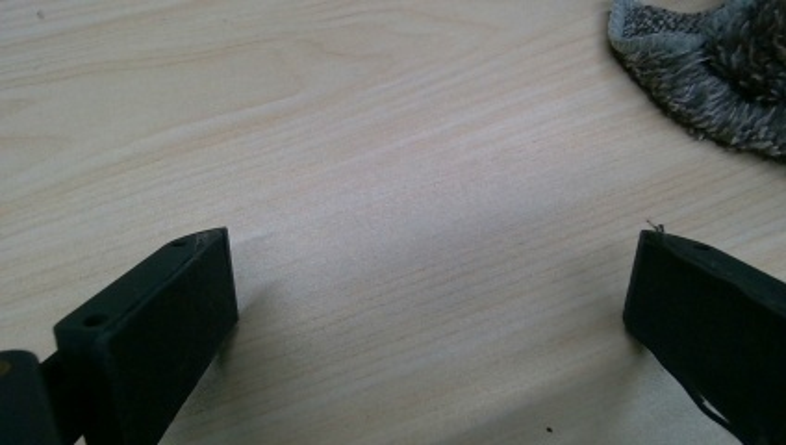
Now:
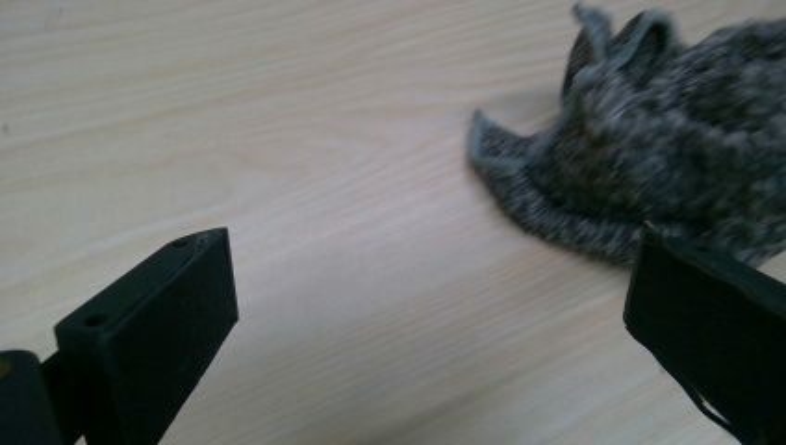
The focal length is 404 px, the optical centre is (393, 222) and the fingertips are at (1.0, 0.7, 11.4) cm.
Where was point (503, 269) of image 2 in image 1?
[669, 181]
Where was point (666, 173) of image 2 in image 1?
out of view
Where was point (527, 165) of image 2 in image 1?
[709, 40]
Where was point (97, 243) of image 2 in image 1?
[144, 140]
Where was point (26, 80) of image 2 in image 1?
out of view
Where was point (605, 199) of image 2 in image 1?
out of view
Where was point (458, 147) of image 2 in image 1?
[591, 34]
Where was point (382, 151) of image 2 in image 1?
[491, 38]
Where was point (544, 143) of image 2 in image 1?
[736, 7]
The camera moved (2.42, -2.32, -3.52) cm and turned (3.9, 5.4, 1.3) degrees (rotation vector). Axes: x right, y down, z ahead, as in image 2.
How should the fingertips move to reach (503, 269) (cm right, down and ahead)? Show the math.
In image 1: (669, 181)
Lens distortion: small
With the camera's turn undone = (669, 181) rotated by (-3.9, -5.4, -1.3) degrees = (615, 205)
Disparity in x = 615 - 503 = 112 px
Pixels from centre = 615 - 393 = 222 px
Depth = (focal length * move right - pixels from centre * move ahead) / disparity = (404 * 2.42 - 222 * (-3.52)) / 112 = (977.68 - (-781.44)) / 112 = 1759.12 / 112 = 15.7 cm
Right of the camera = (x - centre x) * depth / focal length = (503 - 393) * 15.7 / 404 = 4.3 cm
Down from the camera = (y - centre y) * depth / focal length = (269 - 222) * 15.7 / 404 = 1.8 cm
Offset = (right, down, depth) - fingertips = (4.3, 1.8, 15.7) - (1.0, 0.7, 11.4) = (3.3, 1.1, 4.3) cm
Between the fingers? no
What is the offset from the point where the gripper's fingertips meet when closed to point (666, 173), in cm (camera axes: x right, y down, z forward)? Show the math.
In image 1: out of view, so can't triangulate
Estimated depth: about 14.6 cm
Right of the camera = (x - centre x) * depth / focal length = (666 - 393) * 14.6 / 404 = 9.9 cm
Down from the camera = (y - centre y) * depth / focal length = (173 - 222) * 14.6 / 404 = -1.8 cm
Offset = (right, down, depth) - fingertips = (9.9, -1.8, 14.6) - (1.0, 0.7, 11.4) = (8.9, -2.5, 3.2) cm
Between the fingers? no
